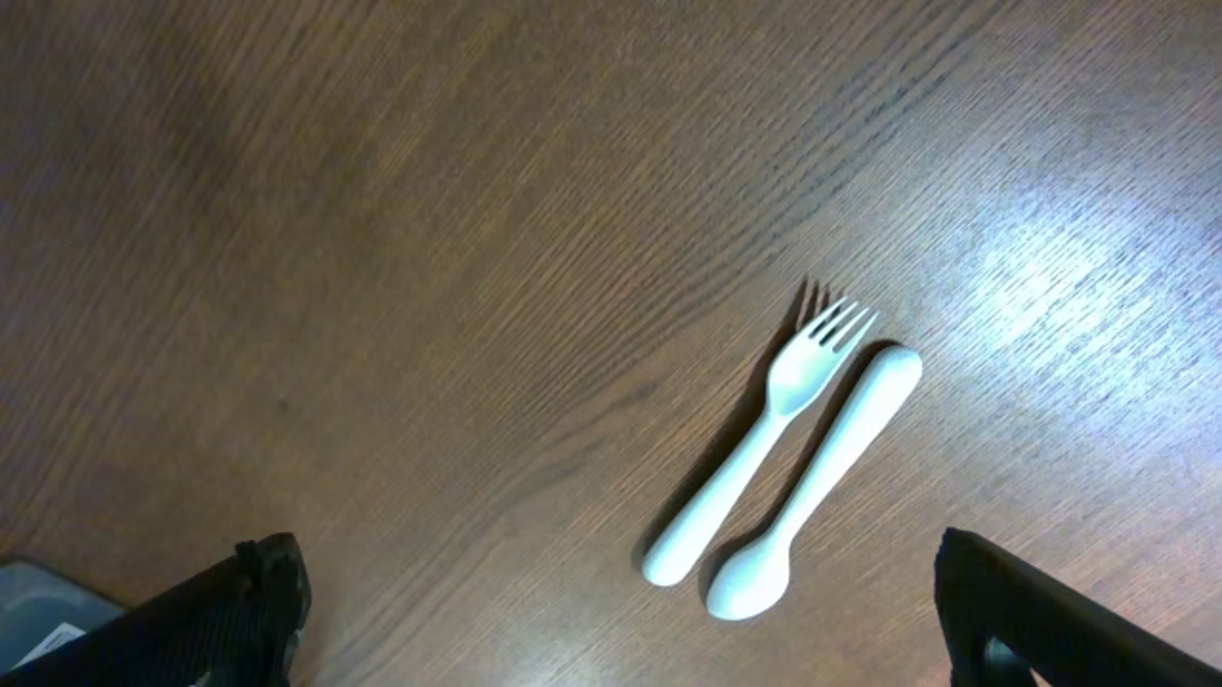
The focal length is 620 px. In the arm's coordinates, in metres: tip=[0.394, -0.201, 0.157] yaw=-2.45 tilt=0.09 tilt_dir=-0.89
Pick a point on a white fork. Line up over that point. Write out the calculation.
White fork: pixel (808, 361)
Spot straight below the gripper: (607, 294)
Offset right in the picture ≈ 0.083 m
Offset up in the picture ≈ -0.027 m
Picture right, in the arm's axes = (cos(yaw), sin(yaw)) = (cos(-2.45), sin(-2.45)) = (-0.770, -0.638)
Picture up, in the arm's axes = (-sin(yaw), cos(yaw)) = (0.638, -0.770)
Move = offset right * picture right + offset up * picture up = 0.083 * (-0.770, -0.638) + (-0.027) * (0.638, -0.770) = (-0.081, -0.032) m
Goal = tip + move = (0.394, -0.201) + (-0.081, -0.032) = (0.313, -0.233) m
Length of the move = sqrt((-0.081)^2 + (-0.032)^2) = 0.087 m
Lined up already (within 0.02 m)? 0.087 >= 0.02, so no
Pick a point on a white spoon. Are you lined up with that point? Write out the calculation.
White spoon: pixel (753, 575)
Spot straight below the gripper: (607, 294)
Offset right in the picture ≈ 0.069 m
Offset up in the picture ≈ -0.135 m
Picture right, in the arm's axes = (cos(yaw), sin(yaw)) = (cos(-2.45), sin(-2.45)) = (-0.770, -0.638)
Picture up, in the arm's axes = (-sin(yaw), cos(yaw)) = (0.638, -0.770)
Move = offset right * picture right + offset up * picture up = 0.069 * (-0.770, -0.638) + (-0.135) * (0.638, -0.770) = (-0.139, 0.060) m
Goal = tip + move = (0.394, -0.201) + (-0.139, 0.060) = (0.255, -0.141) m
Length of the move = sqrt((-0.139)^2 + 0.060^2) = 0.151 m
Lined up (within 0.02 m)? 0.151 >= 0.02, so no
